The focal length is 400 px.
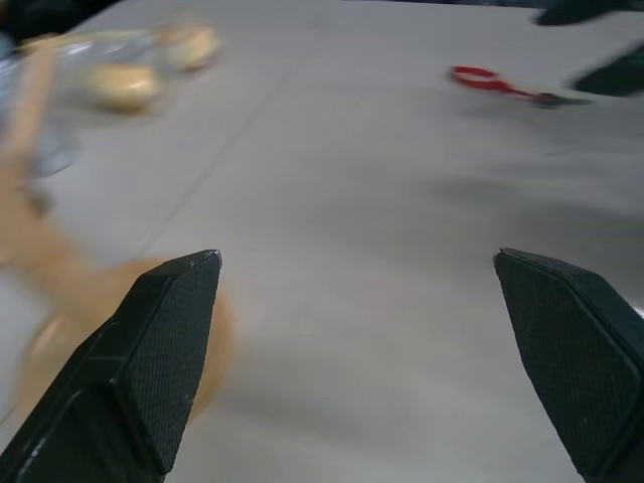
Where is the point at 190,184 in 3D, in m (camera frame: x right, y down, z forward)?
(-0.113, -0.050, 0.343)

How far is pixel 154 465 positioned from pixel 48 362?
0.735ft

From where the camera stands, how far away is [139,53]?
42.5cm

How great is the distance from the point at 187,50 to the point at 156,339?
0.472 m

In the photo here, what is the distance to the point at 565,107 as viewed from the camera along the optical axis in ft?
1.188

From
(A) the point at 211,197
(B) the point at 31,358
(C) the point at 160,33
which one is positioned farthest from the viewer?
(C) the point at 160,33

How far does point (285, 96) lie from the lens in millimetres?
426

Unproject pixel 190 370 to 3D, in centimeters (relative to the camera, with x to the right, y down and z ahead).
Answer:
(-2.6, 2.6, 7.9)

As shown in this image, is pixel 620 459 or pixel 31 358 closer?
pixel 620 459

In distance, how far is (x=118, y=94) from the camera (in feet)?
1.405

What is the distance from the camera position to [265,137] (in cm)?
37.8

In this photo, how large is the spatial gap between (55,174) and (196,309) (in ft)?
1.225

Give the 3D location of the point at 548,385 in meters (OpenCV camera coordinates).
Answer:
(0.044, 0.028, 0.077)

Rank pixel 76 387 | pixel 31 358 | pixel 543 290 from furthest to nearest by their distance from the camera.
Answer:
pixel 31 358
pixel 543 290
pixel 76 387

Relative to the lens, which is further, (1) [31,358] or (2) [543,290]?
(1) [31,358]

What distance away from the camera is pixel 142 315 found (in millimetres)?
66

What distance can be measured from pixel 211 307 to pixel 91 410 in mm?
42

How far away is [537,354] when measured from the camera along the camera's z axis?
81 millimetres

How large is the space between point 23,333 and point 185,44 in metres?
0.351

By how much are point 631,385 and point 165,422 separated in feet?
0.241

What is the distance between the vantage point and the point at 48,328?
25.4 centimetres

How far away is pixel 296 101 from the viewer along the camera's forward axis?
1.364 ft

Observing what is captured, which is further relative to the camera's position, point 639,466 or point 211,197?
point 211,197
